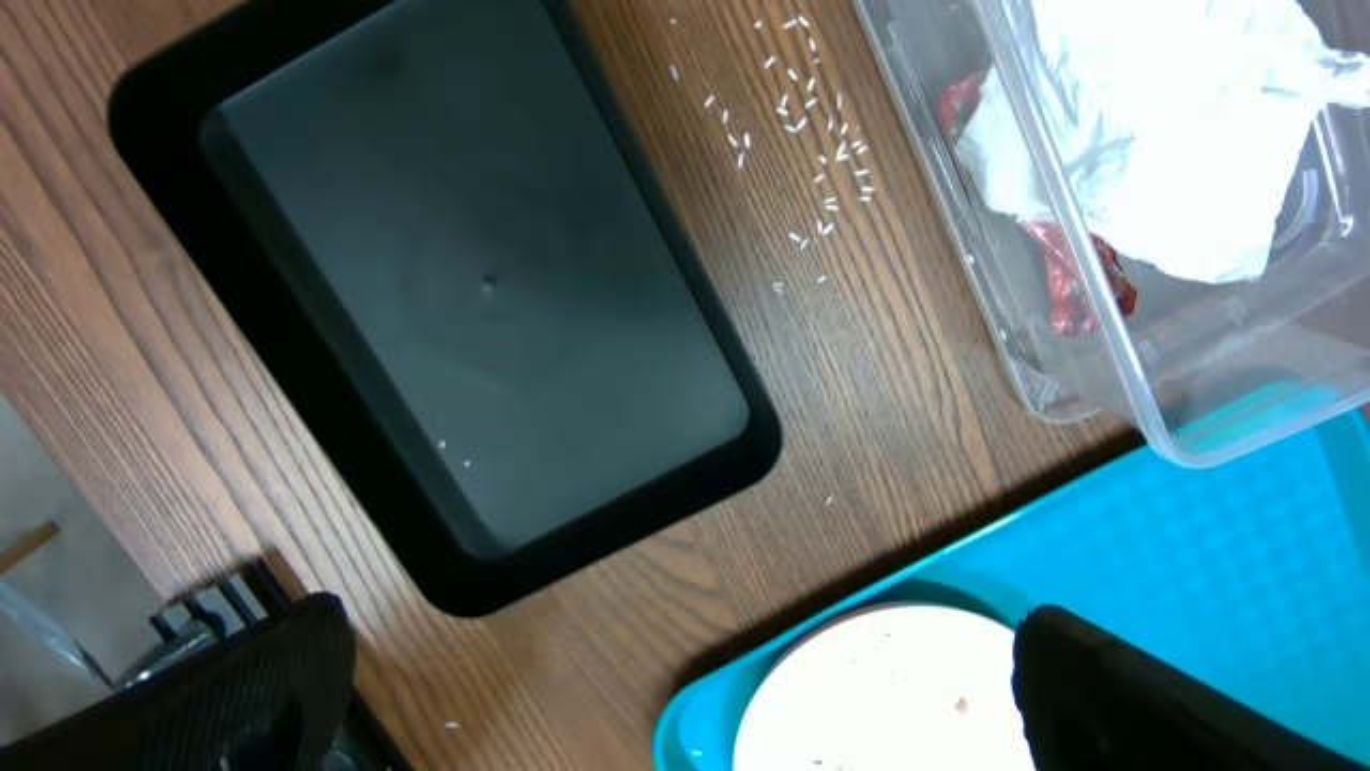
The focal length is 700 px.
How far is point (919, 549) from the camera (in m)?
0.375
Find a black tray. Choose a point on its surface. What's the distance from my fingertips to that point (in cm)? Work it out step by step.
Where the fingertips would meet: at (682, 633), depth ~ 9.5 cm
Black tray: at (510, 367), depth ~ 33.9 cm
Forward = object depth - fingertip depth = 33.9 - 9.5 = 24.4 cm
Right of the fingertips ~ -8.6 cm
Down from the fingertips ~ -4.4 cm
Distance = sqrt(forward**2 + right**2 + down**2) = sqrt(24.4**2 + (-8.6)**2 + (-4.4)**2) = 26.2 cm
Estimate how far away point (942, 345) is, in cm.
34.9
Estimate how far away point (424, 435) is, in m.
0.345
